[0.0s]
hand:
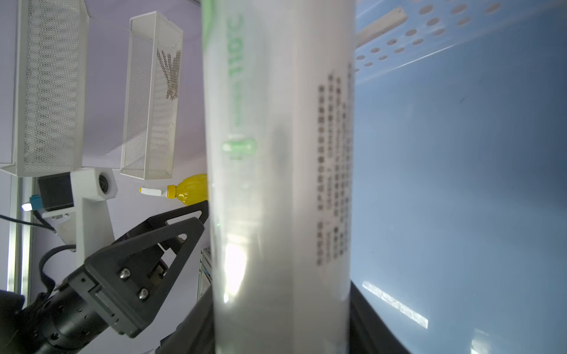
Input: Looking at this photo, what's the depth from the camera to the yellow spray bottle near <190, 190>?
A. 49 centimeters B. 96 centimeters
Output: A
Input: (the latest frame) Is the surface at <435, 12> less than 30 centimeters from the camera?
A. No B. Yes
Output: B
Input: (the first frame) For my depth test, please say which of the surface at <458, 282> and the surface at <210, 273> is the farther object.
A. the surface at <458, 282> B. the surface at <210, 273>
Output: B
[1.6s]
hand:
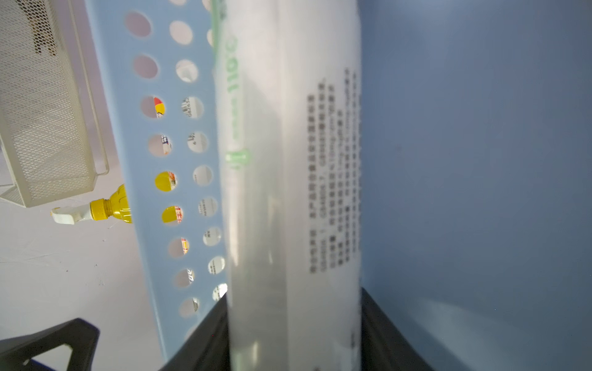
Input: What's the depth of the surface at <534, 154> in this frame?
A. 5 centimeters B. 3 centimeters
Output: A
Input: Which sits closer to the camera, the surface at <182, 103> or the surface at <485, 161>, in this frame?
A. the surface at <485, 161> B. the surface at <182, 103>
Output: A
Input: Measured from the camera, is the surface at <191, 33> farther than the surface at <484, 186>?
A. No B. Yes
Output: B
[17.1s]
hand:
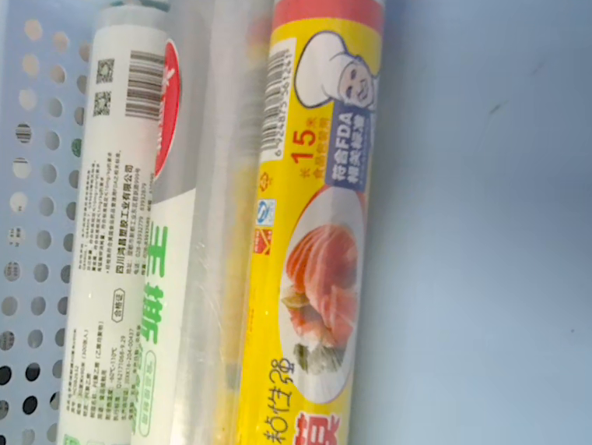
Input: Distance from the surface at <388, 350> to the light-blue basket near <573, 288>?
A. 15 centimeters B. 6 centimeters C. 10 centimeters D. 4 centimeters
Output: B
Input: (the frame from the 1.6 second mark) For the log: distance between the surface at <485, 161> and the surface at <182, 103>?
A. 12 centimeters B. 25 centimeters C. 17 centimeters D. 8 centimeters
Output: A
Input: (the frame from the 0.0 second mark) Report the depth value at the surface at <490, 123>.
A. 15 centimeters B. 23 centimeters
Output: A
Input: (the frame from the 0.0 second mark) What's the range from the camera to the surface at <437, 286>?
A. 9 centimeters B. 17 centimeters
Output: B
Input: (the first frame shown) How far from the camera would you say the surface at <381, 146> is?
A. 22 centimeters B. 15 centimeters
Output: A
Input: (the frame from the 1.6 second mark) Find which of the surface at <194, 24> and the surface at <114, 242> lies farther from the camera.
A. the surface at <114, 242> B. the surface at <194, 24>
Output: A
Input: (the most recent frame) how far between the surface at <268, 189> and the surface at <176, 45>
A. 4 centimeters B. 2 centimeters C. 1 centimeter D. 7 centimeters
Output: D
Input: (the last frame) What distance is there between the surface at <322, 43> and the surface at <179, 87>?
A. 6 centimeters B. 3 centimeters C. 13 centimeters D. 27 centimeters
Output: A
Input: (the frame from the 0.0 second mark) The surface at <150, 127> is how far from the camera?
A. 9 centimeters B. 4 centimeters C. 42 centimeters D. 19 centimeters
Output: C
